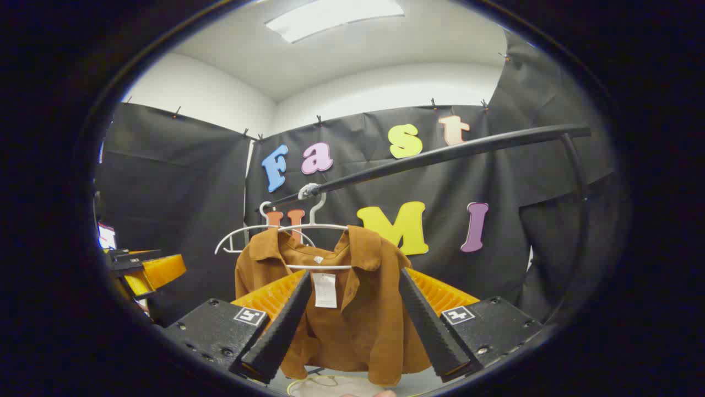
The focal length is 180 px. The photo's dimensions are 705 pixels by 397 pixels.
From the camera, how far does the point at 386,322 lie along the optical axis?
266 mm

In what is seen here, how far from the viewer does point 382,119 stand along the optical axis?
102.0cm

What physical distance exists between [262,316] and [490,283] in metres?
1.113

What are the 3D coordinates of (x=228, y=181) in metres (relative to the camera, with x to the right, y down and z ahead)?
(-0.790, -0.152, 0.902)

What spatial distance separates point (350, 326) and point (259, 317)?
0.302 meters

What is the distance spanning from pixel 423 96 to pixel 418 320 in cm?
160.2

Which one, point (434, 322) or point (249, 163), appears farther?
point (249, 163)

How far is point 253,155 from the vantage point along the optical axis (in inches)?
40.25

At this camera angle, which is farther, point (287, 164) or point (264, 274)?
point (287, 164)

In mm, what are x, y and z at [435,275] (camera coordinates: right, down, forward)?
(437, 438, 797)

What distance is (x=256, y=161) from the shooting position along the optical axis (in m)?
1.029

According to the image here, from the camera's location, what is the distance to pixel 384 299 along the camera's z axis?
0.928ft

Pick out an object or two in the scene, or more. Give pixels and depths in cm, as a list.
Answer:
- white tag (325, 289): 30.8 cm
- shirt (357, 325): 26.9 cm

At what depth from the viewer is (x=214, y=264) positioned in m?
0.758

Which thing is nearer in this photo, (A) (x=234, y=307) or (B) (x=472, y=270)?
(A) (x=234, y=307)

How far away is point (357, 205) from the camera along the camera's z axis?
960 millimetres

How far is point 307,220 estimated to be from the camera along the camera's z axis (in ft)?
3.261

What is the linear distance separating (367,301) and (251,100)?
2273 mm
